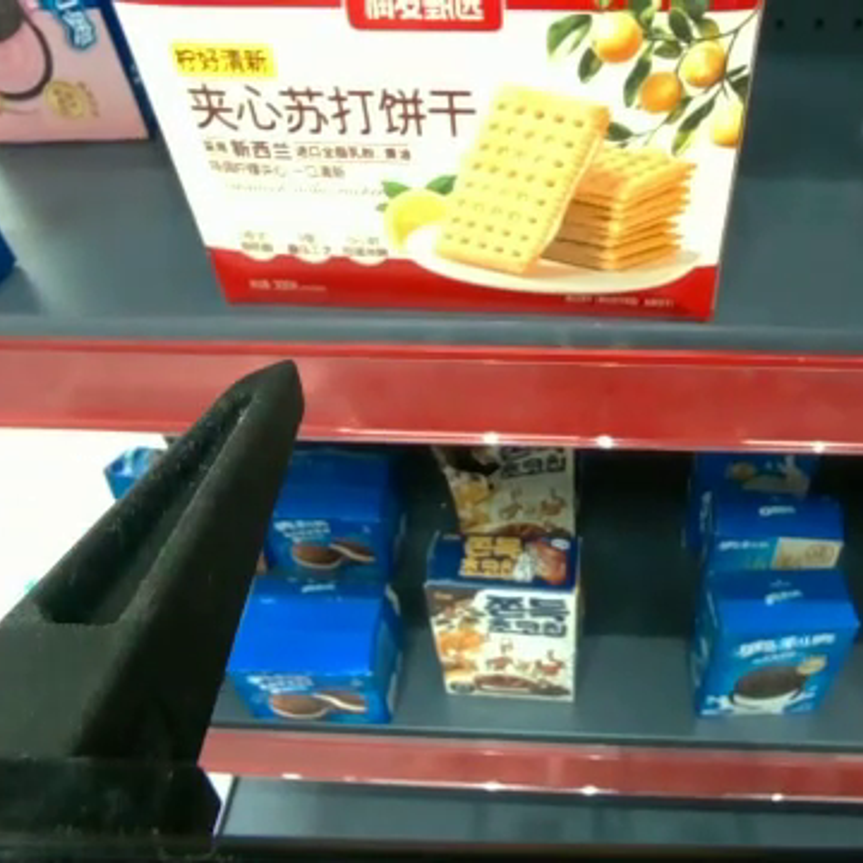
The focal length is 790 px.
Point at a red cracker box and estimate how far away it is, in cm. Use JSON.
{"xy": [454, 154], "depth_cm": 28.0}
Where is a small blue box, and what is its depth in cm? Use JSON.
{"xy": [777, 624], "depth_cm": 54.6}
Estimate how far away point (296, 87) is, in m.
0.268
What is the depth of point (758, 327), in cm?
32.4
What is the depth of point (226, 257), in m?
0.322
